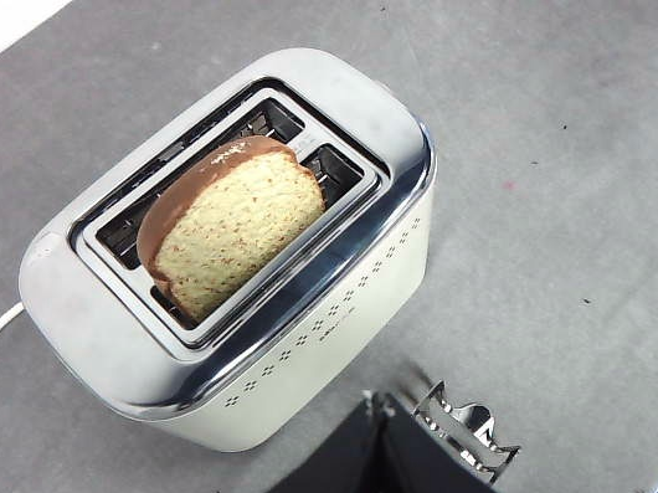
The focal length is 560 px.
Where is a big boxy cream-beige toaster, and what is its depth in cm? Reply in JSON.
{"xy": [333, 311], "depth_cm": 35.0}
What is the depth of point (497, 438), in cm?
46.0
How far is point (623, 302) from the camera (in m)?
0.497
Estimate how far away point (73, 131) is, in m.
0.582
